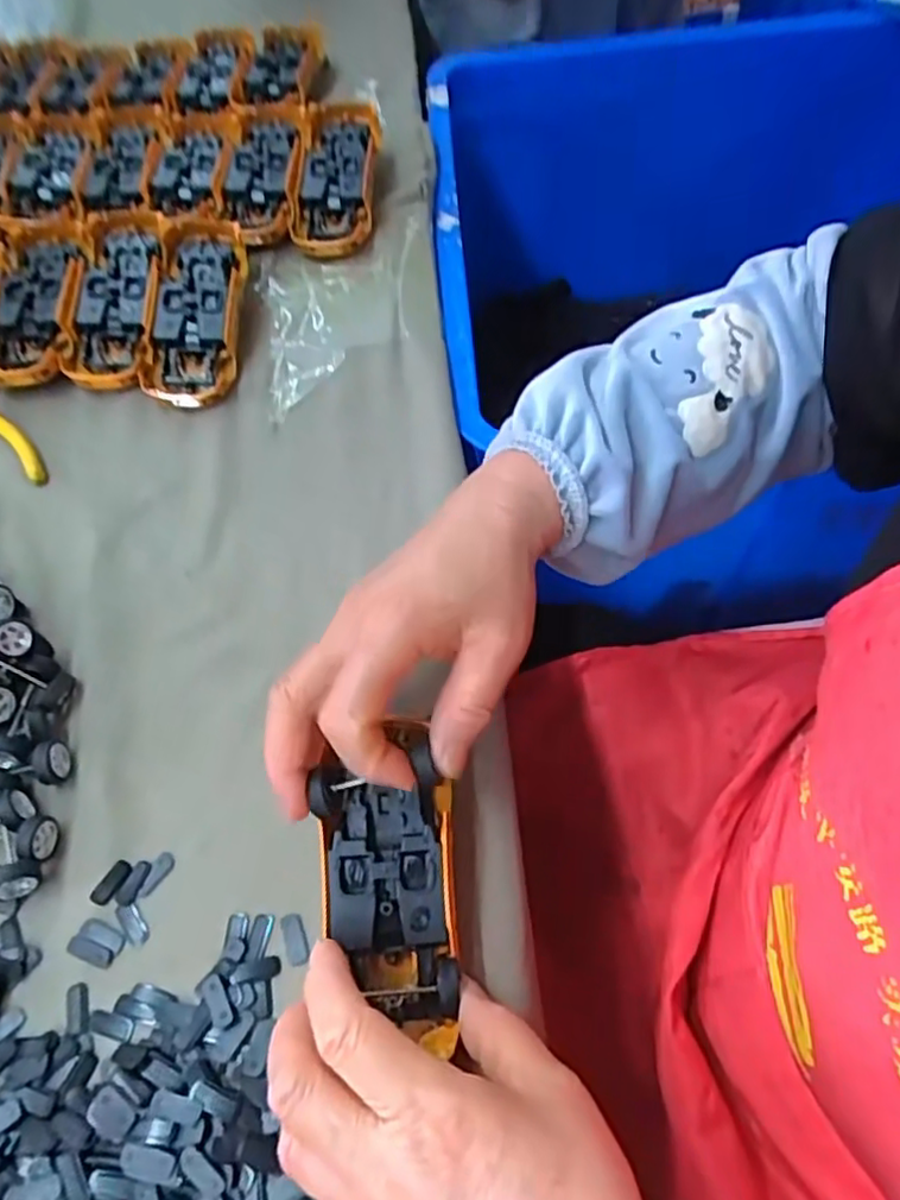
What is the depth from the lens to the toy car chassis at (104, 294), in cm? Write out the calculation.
Edge pixels: (130, 221), (93, 391)
Physical span parallel to the image plane ~ 11.5 cm
Apparent span = sqrt((130 - 93)**2 + (391 - 221)**2) = 174 px
Focal length ~ 730 px
Depth = focal length * physical span / apparent span = 730 * 11.5 / 174 = 48.2 cm
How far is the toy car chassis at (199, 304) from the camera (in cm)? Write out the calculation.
Edge pixels: (218, 223), (181, 409)
Physical span parallel to the image plane ~ 12.3 cm
Apparent span = sqrt((218 - 181)**2 + (409 - 223)**2) = 190 px
Depth = focal length * physical span / apparent span = 730 * 12.3 / 190 = 47.3 cm
